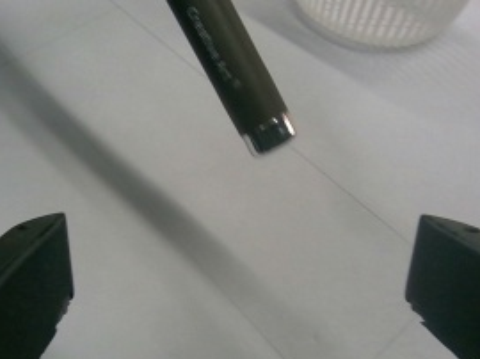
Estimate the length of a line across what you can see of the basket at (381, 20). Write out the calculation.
Real span ≈ 9.2 cm
Edges: (312, 24), (448, 24)
Apparent span = 448 − 312 = 136 px
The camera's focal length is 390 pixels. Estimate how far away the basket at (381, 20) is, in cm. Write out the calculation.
Distance from the camera = focal length × real span / apparent span = 390 × 9.2 / 136 = 26.4 cm
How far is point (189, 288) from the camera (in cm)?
19.7
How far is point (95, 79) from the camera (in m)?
0.274
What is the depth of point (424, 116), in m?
0.245
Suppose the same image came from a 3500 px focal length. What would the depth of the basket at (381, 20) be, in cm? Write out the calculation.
Distance from the camera = focal length × real span / apparent span = 3500 × 9.2 / 136 = 236.8 cm
